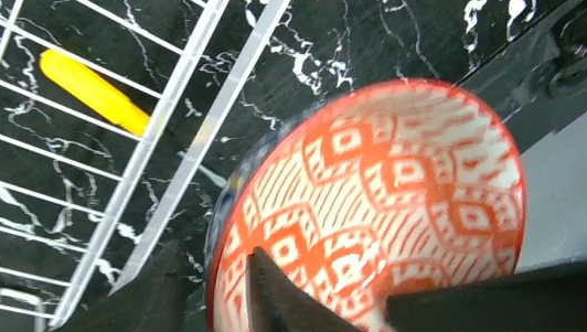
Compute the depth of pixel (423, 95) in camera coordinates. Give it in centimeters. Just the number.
17.8
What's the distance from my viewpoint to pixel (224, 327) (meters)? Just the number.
0.151
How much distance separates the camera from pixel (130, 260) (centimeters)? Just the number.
34.5
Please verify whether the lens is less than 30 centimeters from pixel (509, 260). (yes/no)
Yes.
